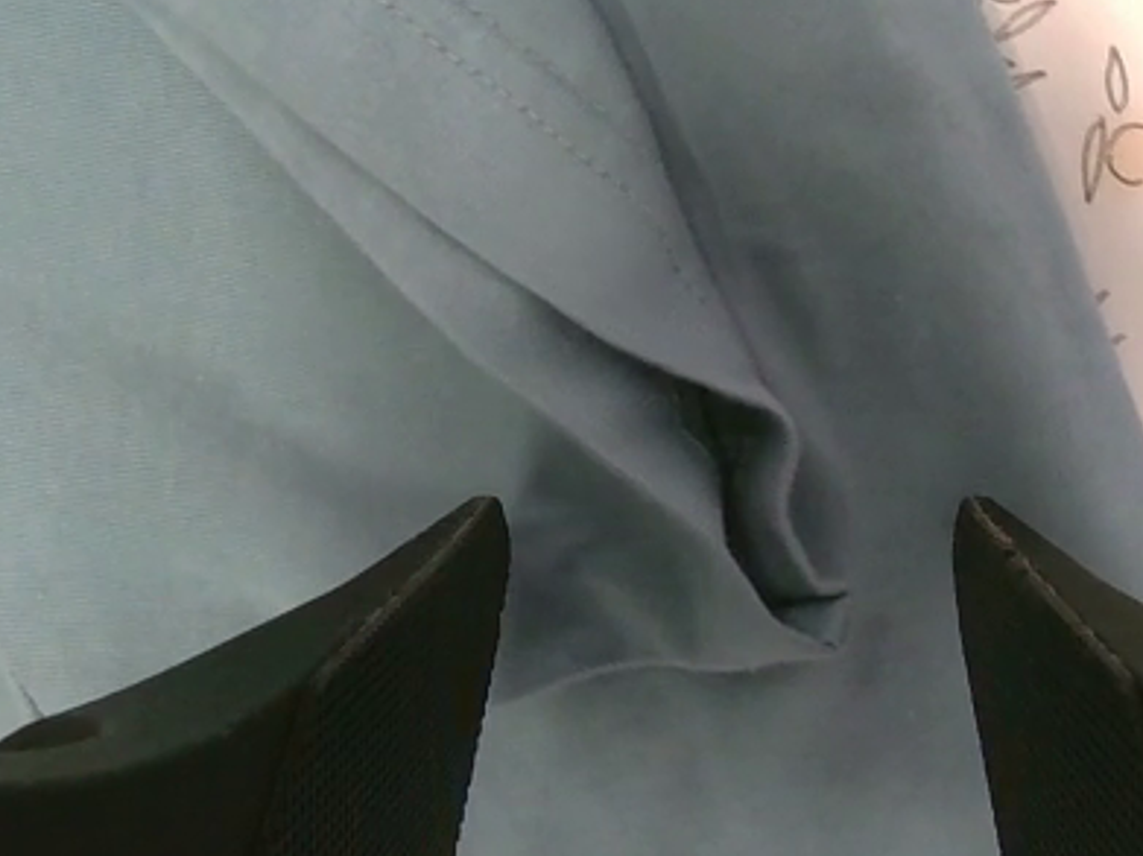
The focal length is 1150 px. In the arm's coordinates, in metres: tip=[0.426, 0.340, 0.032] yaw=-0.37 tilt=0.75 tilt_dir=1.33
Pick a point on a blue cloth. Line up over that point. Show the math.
Blue cloth: at (375, 92)
Spot straight below the gripper: (727, 522)
Gap right in the picture ≈ -0.045 m
Gap up in the picture ≈ 0.055 m
Picture right, in the arm's axes = (cos(yaw), sin(yaw)) = (cos(-0.37), sin(-0.37)) = (0.932, -0.362)
Picture up, in the arm's axes = (-sin(yaw), cos(yaw)) = (0.362, 0.932)
Move = gap right × picture right + gap up × picture up = -0.045 × (0.932, -0.362) + 0.055 × (0.362, 0.932) = (-0.022, 0.068) m
Target = tip + move = (0.426, 0.340) + (-0.022, 0.068) = (0.404, 0.408) m
Distance to move = √((-0.022)² + 0.068²) = 0.071 m
Lined up to begin with (within 0.02 m)? 0.071 ≥ 0.02, so no
